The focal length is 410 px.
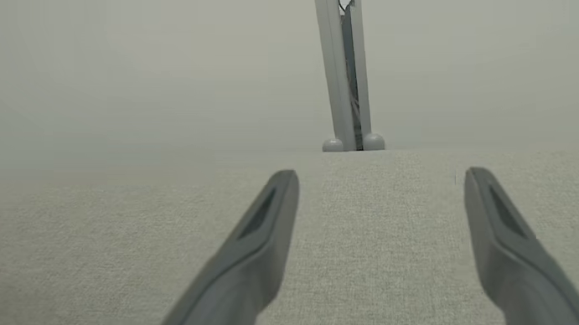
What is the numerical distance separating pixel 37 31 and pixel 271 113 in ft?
1.336

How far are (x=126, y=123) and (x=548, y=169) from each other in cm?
72.1

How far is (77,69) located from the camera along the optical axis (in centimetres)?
79.1

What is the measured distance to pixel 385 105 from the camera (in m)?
0.711

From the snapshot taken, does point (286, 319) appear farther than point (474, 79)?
No

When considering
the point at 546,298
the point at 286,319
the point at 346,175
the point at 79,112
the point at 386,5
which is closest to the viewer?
the point at 546,298

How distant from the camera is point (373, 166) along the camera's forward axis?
404mm

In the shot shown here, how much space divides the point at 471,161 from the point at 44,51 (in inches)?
29.12

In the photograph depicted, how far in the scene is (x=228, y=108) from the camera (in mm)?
767

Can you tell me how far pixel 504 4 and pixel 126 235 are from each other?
581 mm

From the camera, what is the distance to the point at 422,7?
23.97 inches

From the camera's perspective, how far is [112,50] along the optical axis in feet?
2.490

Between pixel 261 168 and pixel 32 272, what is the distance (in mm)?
197

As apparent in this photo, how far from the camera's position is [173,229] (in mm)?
356

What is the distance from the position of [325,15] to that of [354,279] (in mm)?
492

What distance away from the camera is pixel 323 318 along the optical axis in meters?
0.244

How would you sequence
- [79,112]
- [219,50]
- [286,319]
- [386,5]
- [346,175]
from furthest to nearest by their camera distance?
[79,112], [219,50], [386,5], [346,175], [286,319]

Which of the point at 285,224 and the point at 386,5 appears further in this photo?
the point at 386,5

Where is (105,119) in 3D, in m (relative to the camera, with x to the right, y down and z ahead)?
(-0.328, -0.081, 0.833)

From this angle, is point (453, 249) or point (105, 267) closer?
point (453, 249)

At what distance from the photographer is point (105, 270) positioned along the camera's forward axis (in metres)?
0.325

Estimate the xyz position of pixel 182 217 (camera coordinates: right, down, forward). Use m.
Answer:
(-0.087, 0.045, 0.371)

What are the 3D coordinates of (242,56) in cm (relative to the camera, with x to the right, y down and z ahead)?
(-7.6, -17.7, 71.2)
